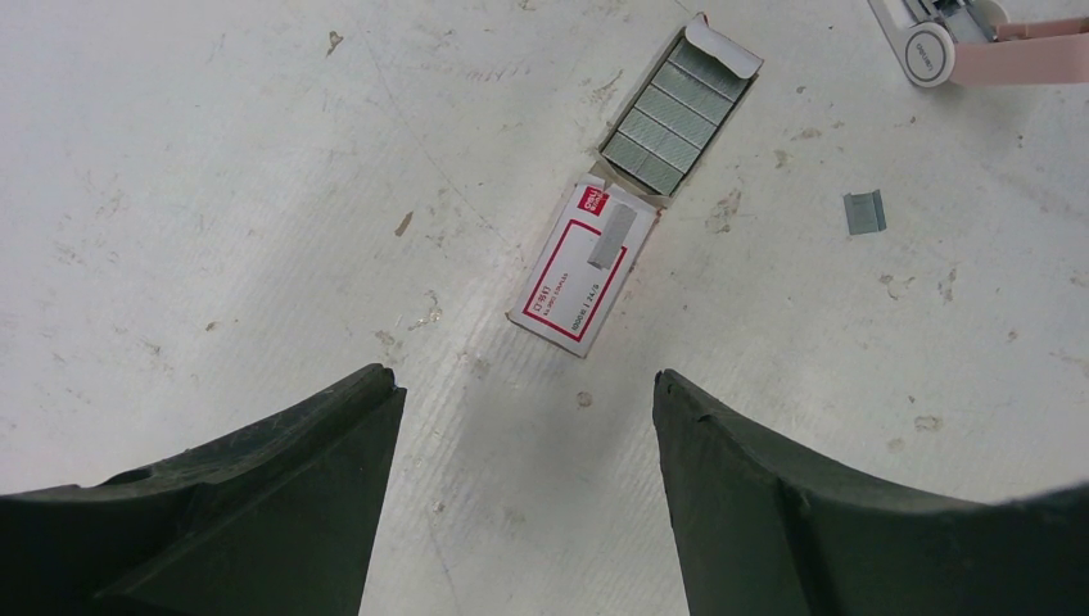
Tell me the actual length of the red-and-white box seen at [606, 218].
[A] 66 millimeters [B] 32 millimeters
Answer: A
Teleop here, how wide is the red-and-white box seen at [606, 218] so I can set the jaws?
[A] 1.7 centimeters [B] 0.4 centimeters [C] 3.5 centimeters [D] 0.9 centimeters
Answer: C
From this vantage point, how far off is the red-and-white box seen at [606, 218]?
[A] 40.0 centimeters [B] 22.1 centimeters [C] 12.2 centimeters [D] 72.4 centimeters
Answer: B
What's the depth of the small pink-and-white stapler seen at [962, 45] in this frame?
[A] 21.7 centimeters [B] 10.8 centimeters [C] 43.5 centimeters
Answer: A
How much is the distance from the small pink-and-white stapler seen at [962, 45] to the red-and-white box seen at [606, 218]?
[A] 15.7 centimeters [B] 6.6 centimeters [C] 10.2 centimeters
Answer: A
